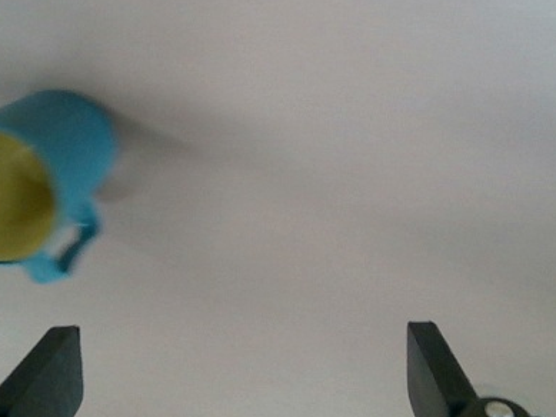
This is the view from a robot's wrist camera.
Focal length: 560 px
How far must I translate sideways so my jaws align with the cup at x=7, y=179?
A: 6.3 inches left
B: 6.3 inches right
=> A
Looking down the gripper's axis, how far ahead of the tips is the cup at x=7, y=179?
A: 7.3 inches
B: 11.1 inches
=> A
